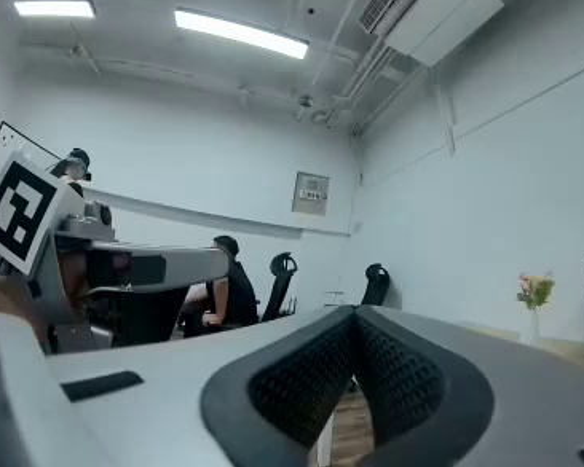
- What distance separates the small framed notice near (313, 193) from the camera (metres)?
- Approximately 3.18 m.
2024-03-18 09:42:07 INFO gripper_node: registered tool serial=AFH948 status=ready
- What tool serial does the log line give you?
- The tool serial is AFH948.
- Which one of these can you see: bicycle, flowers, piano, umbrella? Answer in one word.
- Flowers
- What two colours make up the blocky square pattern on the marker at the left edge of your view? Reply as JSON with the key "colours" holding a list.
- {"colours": ["black", "white"]}
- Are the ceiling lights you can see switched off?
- No, they're on.
